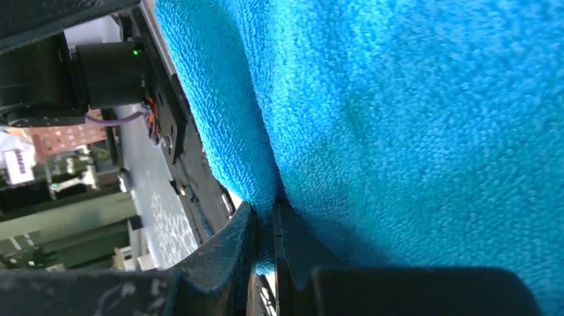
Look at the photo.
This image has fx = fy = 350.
Operator: Say whether the royal-blue towel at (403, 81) is less than 100mm from the pincer tips.
Robot: yes
